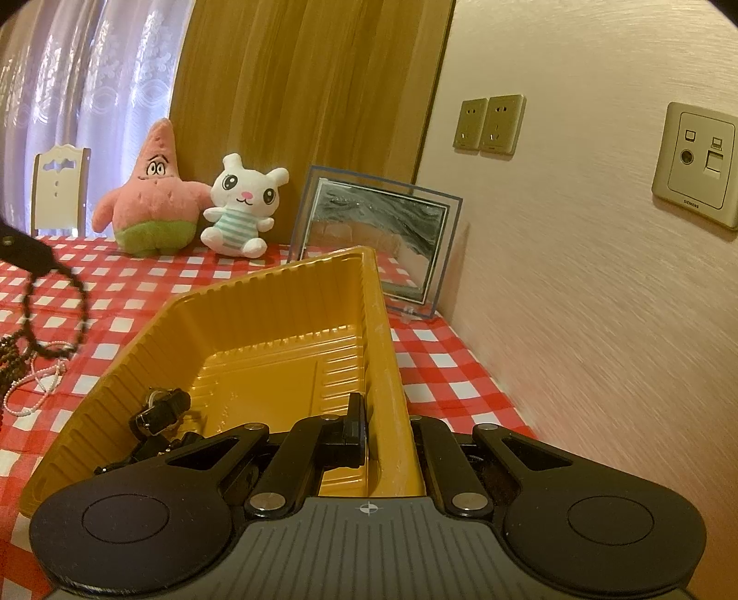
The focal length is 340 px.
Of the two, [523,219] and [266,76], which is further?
[266,76]

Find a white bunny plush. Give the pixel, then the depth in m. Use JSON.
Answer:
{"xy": [242, 207], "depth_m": 0.515}

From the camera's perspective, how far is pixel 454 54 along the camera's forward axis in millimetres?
488

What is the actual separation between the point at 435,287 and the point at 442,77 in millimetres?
433

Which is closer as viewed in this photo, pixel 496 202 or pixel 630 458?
pixel 630 458

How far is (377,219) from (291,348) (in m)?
0.25

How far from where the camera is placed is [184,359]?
25.3cm

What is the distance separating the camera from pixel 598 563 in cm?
3.5

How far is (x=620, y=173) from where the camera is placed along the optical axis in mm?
213

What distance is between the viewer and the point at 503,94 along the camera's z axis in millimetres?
366

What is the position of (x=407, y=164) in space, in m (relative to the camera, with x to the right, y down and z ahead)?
(0.073, -0.305, 0.630)

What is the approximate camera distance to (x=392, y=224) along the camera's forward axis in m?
0.45

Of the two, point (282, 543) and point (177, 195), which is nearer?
point (282, 543)

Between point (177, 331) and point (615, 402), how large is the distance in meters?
0.36

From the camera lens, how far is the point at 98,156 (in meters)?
1.02

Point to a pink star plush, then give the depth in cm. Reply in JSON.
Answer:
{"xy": [155, 198], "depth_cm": 44.5}

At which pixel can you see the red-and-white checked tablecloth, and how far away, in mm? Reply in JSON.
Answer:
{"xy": [437, 369], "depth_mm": 374}

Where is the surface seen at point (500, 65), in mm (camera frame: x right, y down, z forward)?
(185, -359, 365)

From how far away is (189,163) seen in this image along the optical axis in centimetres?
52.6

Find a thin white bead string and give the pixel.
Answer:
[43, 382]

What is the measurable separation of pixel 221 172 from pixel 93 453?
55.2cm
